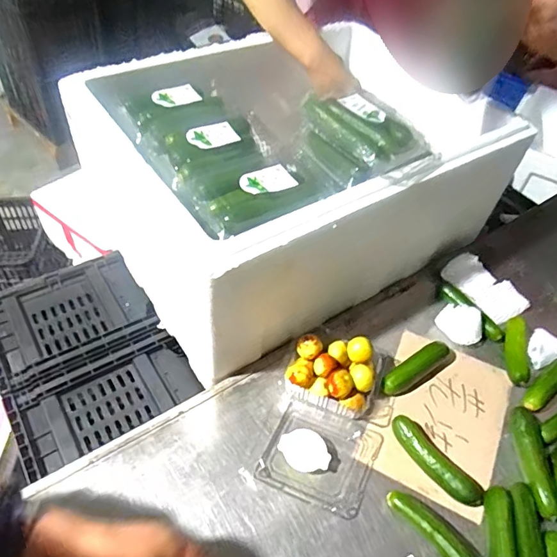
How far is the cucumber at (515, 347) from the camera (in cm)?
72.0
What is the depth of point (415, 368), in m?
0.666
